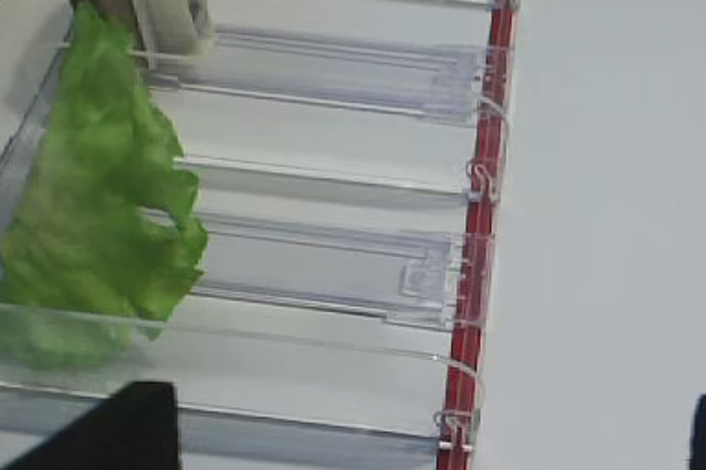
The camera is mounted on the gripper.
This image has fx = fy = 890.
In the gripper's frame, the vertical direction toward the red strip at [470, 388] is down.
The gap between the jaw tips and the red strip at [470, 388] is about 18.8 cm.
